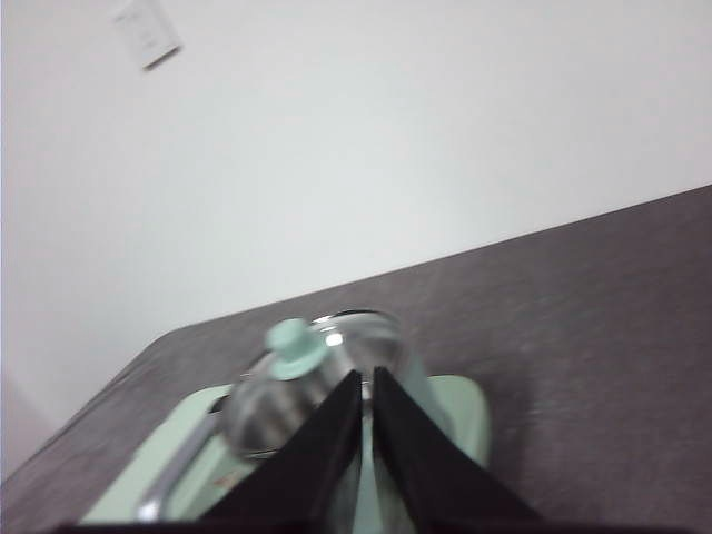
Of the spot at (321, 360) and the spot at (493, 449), the spot at (493, 449) is lower.
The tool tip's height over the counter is 25.9cm.
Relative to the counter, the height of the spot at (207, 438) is 11.9cm.
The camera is 32.7cm above the counter.
